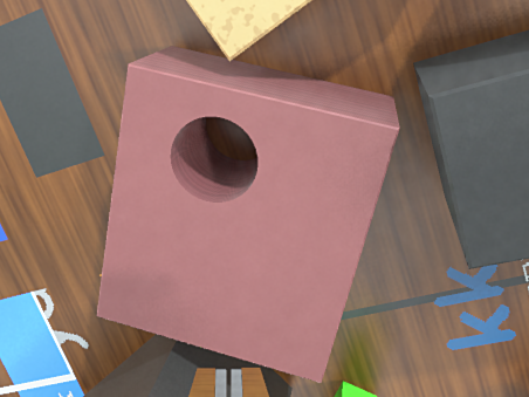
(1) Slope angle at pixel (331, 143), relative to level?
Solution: 0°
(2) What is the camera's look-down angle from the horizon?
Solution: 67°
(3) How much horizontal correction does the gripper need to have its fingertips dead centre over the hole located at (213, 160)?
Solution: 36 mm
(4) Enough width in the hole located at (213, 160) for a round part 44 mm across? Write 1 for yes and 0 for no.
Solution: 0
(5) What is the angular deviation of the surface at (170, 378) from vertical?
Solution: 0°
